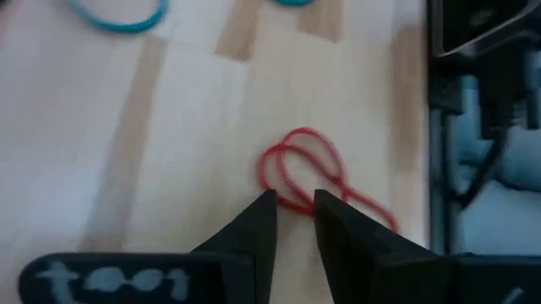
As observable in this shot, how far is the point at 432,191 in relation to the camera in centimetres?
13.9

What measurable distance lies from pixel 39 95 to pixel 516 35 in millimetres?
189

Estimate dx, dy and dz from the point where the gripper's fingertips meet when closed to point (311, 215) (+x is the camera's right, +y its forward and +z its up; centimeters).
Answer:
(0.7, 0.7, -0.7)

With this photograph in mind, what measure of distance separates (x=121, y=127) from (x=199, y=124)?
0.03 meters

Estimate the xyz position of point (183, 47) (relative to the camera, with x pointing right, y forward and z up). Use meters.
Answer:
(-0.038, 0.117, 0.046)

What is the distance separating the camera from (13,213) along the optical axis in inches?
3.46

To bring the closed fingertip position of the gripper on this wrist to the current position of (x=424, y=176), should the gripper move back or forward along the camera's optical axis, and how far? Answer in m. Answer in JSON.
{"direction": "forward", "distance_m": 0.030}

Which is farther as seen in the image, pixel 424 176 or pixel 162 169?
pixel 424 176

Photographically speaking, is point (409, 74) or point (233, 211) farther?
point (409, 74)

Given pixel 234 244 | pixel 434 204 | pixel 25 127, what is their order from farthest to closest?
pixel 434 204 → pixel 25 127 → pixel 234 244

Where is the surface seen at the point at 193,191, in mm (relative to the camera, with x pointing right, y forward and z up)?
(-30, 106, -14)

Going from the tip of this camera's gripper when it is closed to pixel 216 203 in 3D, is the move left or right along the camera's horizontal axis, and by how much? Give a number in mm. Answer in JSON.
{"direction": "left", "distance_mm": 32}

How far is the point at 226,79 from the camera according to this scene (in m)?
0.12

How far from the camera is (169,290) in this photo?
0.119ft

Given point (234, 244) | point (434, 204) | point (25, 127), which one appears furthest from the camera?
point (434, 204)

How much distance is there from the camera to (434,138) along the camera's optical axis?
14.5 cm

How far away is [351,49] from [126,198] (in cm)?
12.7

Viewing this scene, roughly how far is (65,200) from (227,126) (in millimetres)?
63

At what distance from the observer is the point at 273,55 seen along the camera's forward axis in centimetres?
12.9

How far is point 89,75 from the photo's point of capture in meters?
0.10

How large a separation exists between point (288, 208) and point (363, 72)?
0.08 m

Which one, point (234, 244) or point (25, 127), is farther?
point (25, 127)

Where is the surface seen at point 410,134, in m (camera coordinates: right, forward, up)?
(0.072, 0.143, 0.010)

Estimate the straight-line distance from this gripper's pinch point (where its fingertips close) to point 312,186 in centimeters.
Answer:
1.4

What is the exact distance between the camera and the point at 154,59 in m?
0.11

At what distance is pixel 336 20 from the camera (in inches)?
5.71

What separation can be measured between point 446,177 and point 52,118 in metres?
0.18
